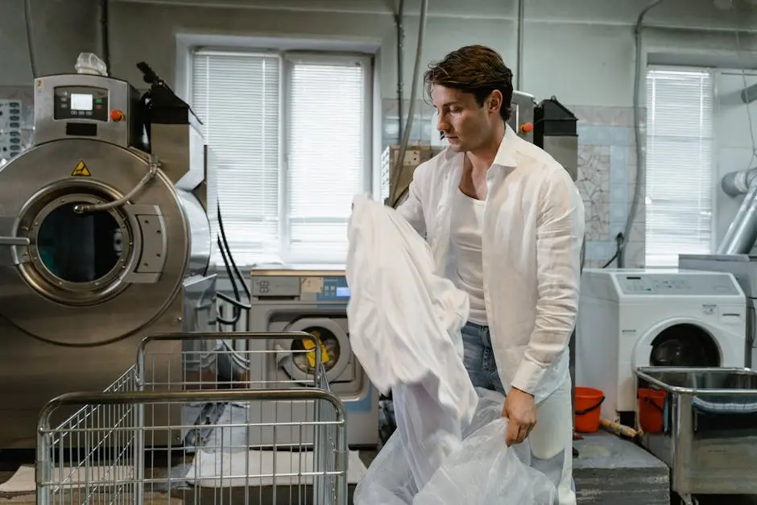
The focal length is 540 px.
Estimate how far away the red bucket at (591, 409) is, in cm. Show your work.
Edges: (590, 387), (587, 432)
Actual span: about 21.6 cm
Span in the image = sqrt((590 - 587)^2 + (432 - 387)^2) = 45 px
Distance from the camera = focal length * actual span / span in the image = 540 * 21.6 / 45 = 259.2 cm
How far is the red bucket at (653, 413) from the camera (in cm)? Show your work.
Edges: (651, 387), (651, 433)
Actual span: about 20.3 cm
Span in the image = 433 - 387 = 46 px
Distance from the camera = focal length * actual span / span in the image = 540 * 20.3 / 46 = 238.3 cm
